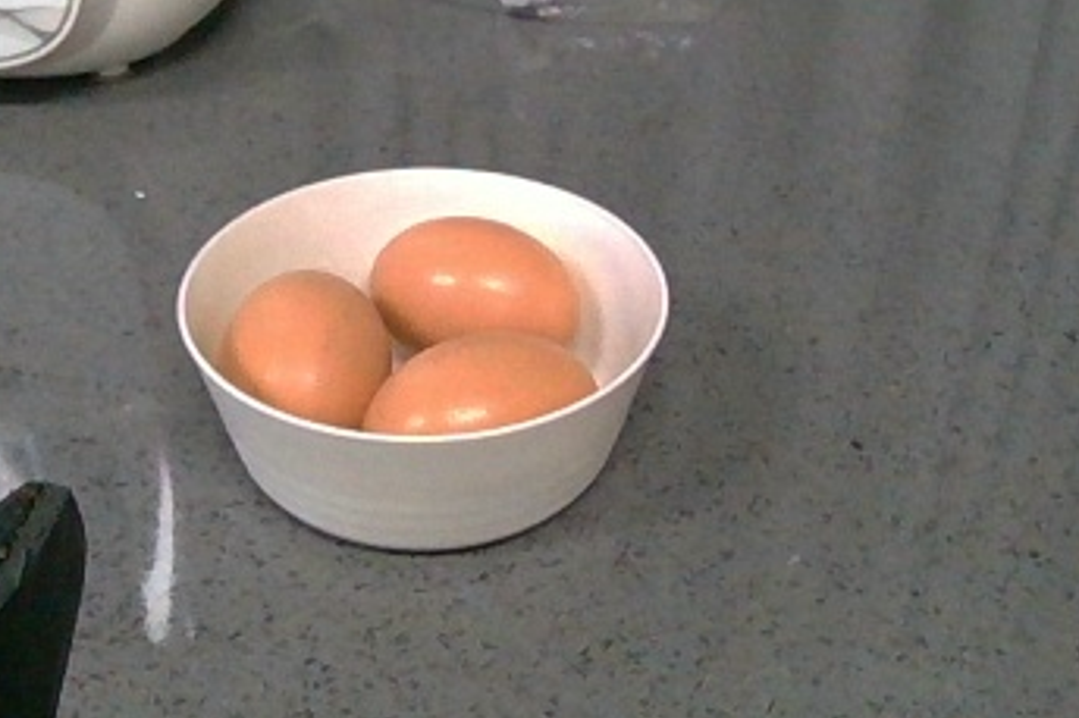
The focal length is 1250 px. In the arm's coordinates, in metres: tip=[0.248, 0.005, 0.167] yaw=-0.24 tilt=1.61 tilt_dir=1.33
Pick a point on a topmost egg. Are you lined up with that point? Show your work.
Topmost egg: pixel (450, 277)
Spot straight below the gripper: below the picture
Offset right in the picture ≈ -0.014 m
Offset up in the picture ≈ 0.208 m
Picture right, in the arm's axes = (cos(yaw), sin(yaw)) = (cos(-0.24), sin(-0.24)) = (0.971, -0.238)
Picture up, in the arm's axes = (-sin(yaw), cos(yaw)) = (0.238, 0.971)
Move = offset right × picture right + offset up × picture up = -0.014 × (0.971, -0.238) + 0.208 × (0.238, 0.971) = (0.036, 0.205) m
New position = tip + move = (0.248, 0.005) + (0.036, 0.205) = (0.284, 0.210) m
Length of the move = √(0.036² + 0.205²) = 0.208 m
Lined up (within 0.02 m)? 0.208 ≥ 0.02, so no
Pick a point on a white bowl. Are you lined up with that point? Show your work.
White bowl: pixel (359, 487)
Spot straight below the gripper: below the picture
Offset right in the picture ≈ -0.033 m
Offset up in the picture ≈ 0.139 m
Picture right, in the arm's axes = (cos(yaw), sin(yaw)) = (cos(-0.24), sin(-0.24)) = (0.971, -0.238)
Picture up, in the arm's axes = (-sin(yaw), cos(yaw)) = (0.238, 0.971)
Move = offset right × picture right + offset up × picture up = -0.033 × (0.971, -0.238) + 0.139 × (0.238, 0.971) = (0.001, 0.143) m
New position = tip + move = (0.248, 0.005) + (0.001, 0.143) = (0.249, 0.148) m
Length of the move = √(0.001² + 0.143²) = 0.143 m
Lined up (within 0.02 m)? 0.143 ≥ 0.02, so no
